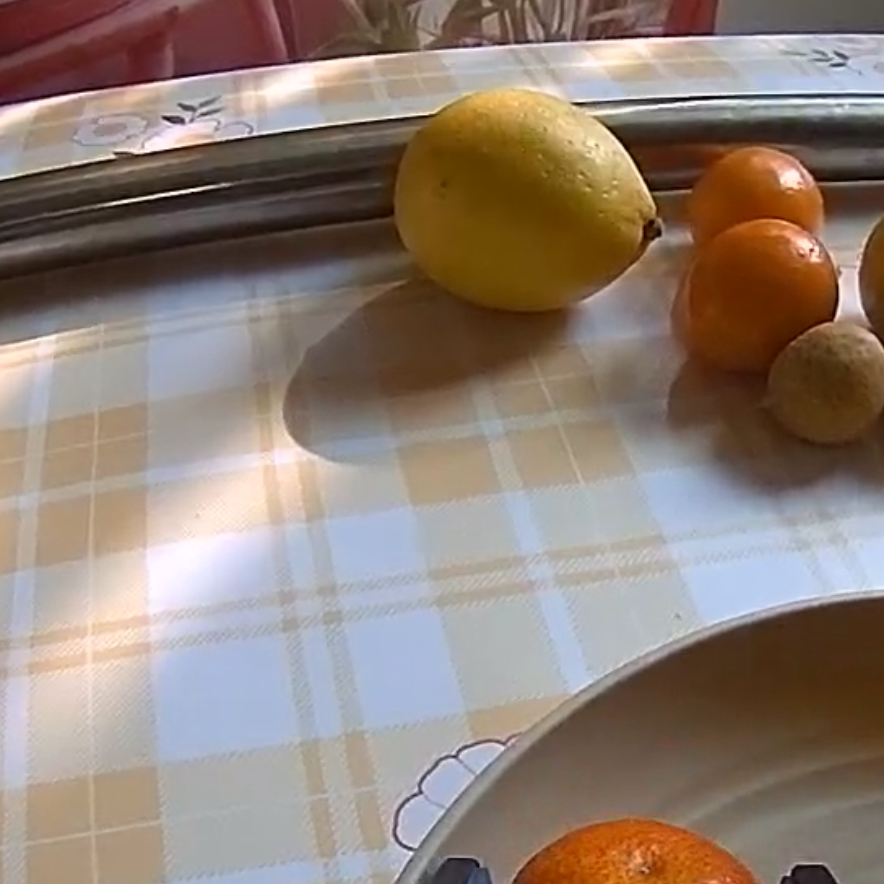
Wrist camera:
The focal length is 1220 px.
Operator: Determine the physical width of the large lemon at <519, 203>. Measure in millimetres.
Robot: About 55 millimetres.
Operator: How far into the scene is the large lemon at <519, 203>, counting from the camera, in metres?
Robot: Looks like 0.270 metres.
